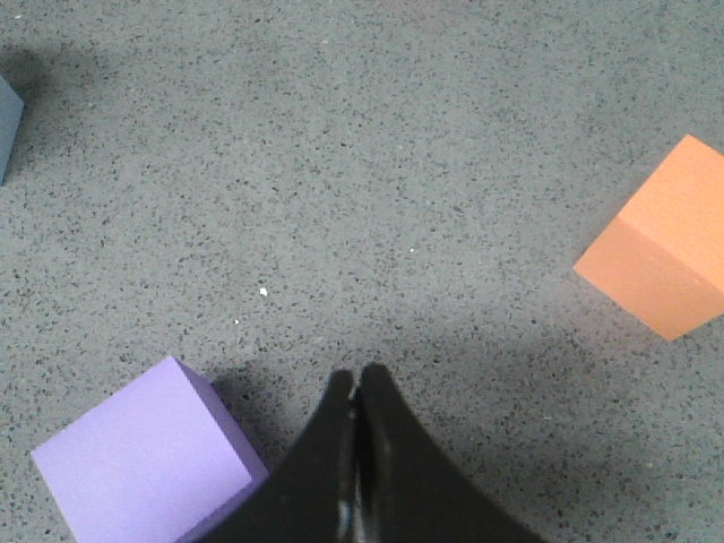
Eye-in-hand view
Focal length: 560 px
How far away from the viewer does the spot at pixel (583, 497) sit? approx. 25.8cm
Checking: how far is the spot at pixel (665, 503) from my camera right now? approx. 25.7cm
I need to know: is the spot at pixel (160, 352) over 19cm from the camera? yes
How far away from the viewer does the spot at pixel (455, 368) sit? approx. 28.2cm
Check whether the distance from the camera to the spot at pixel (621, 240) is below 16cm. no
